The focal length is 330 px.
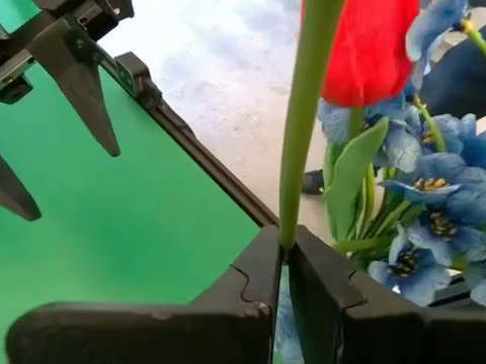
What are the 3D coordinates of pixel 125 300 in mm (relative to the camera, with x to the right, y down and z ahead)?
(-124, 125, 343)

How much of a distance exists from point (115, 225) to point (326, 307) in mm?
365

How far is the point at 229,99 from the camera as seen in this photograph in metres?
1.61

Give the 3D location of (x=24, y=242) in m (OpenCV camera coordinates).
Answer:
(-0.246, 0.068, 0.369)

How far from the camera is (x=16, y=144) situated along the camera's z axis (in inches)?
17.05

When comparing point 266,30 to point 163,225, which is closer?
point 163,225

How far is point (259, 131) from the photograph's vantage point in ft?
4.97

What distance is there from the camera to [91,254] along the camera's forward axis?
0.37 m

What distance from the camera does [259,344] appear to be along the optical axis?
3.7cm

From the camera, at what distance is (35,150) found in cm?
43.1

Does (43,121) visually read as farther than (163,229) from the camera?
Yes

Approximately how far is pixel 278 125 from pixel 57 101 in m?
1.16

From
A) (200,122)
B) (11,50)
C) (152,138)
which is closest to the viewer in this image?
(11,50)

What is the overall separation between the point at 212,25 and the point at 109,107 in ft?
5.43

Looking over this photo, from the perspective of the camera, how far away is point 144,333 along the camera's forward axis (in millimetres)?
35

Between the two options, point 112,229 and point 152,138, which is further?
point 152,138

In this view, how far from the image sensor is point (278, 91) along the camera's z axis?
166.0 centimetres

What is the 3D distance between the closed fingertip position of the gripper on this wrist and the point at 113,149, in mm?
148

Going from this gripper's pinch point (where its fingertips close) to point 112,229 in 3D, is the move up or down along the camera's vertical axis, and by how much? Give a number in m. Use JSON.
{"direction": "down", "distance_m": 0.036}

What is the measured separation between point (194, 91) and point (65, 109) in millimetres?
1210

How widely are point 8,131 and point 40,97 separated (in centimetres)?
6.8

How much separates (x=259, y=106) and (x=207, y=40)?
0.57 meters

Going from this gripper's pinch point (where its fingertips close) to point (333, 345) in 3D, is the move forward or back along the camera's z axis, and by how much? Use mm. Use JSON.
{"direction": "back", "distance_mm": 54}

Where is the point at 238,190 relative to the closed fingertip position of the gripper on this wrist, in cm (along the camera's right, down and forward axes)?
(-1.7, -0.9, 30.7)

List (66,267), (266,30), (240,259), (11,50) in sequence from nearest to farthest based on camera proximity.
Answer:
(240,259), (11,50), (66,267), (266,30)

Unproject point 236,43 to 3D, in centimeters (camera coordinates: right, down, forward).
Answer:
(-3.6, -77.3, 183.9)

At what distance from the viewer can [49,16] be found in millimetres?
195
